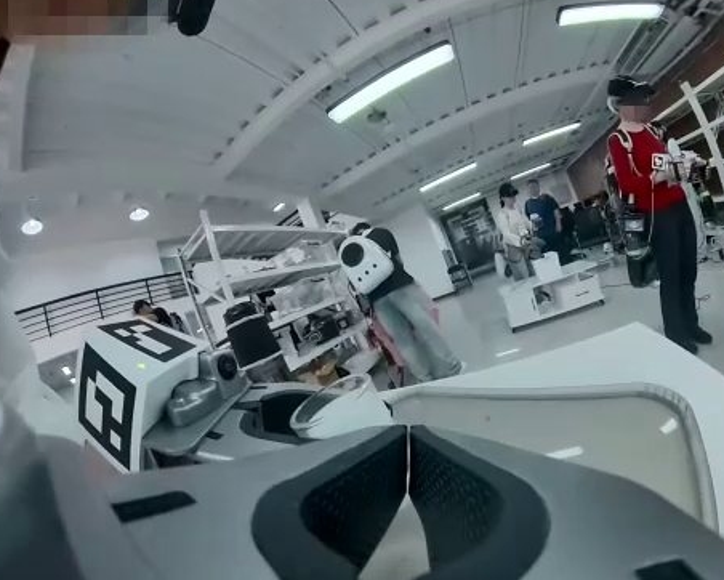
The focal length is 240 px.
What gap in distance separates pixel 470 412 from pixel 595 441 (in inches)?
5.66

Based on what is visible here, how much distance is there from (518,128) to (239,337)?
5614 millimetres

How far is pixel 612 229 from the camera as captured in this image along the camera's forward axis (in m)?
2.708

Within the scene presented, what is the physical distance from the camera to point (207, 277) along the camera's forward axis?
743.0cm

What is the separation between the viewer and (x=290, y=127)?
2.482 metres

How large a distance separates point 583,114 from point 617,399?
619.4 centimetres

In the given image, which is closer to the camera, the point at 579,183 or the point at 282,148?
the point at 282,148

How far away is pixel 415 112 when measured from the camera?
2.833 metres

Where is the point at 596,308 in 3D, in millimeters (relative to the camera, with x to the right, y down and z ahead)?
(2235, 144, 1666)

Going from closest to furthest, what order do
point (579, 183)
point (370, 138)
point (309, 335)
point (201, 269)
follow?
point (309, 335) → point (370, 138) → point (579, 183) → point (201, 269)

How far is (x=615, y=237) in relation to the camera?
106.84 inches

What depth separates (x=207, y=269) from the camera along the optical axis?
291.61 inches

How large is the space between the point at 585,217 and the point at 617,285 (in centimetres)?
203.8

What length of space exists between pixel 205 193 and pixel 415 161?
3407 mm

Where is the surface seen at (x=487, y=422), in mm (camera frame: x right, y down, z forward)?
(129, 141, 212)

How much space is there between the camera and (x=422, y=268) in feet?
16.229

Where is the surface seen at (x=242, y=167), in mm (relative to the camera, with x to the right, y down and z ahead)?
(-1509, -1503, 2818)

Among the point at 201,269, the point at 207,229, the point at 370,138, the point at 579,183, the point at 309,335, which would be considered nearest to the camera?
the point at 207,229

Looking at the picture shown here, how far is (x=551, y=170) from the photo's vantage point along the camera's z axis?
4.363m

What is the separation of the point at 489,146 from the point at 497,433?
566.2 centimetres

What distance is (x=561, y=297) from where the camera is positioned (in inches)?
72.32

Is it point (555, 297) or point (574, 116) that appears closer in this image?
point (555, 297)

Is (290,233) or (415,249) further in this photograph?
(415,249)
